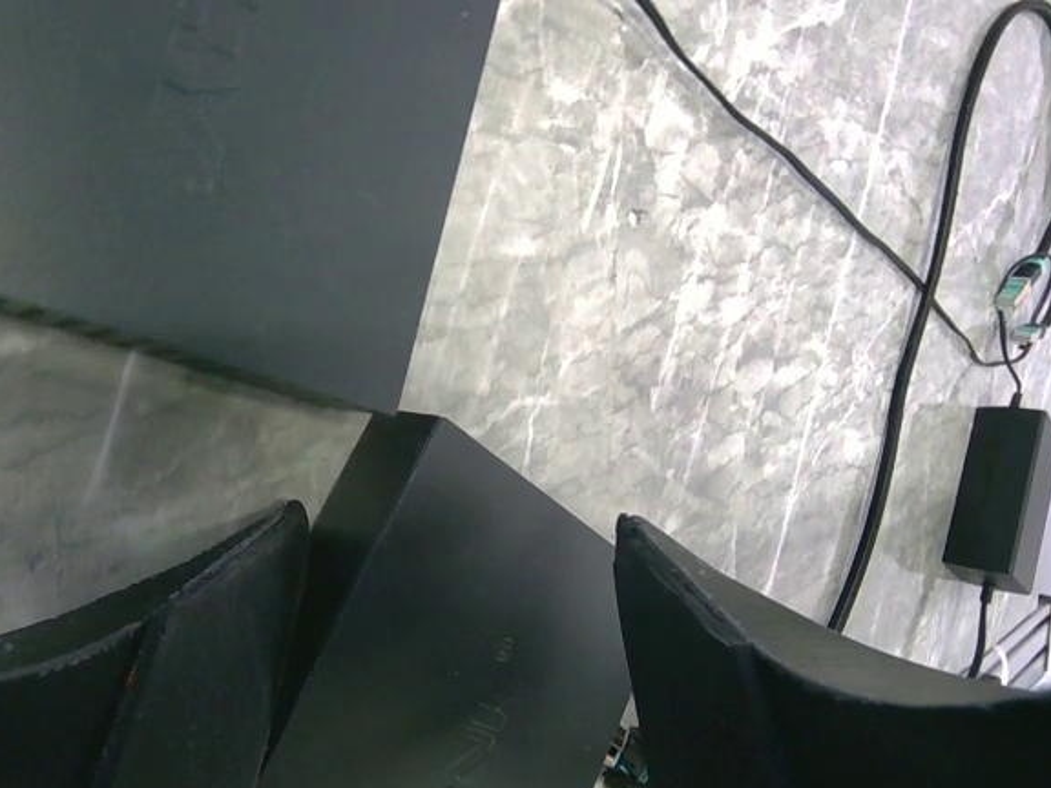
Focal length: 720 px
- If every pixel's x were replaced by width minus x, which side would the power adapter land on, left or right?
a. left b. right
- a. left
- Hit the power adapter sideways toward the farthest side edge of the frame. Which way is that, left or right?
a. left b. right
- a. left
